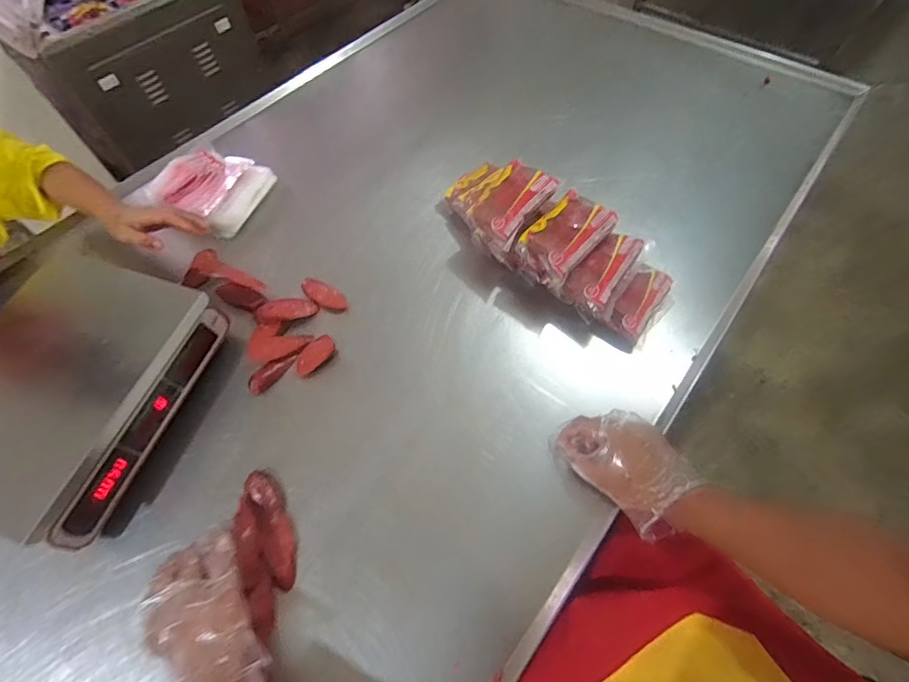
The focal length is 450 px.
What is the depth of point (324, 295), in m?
0.757
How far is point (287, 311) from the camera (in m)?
0.726
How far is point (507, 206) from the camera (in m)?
0.707
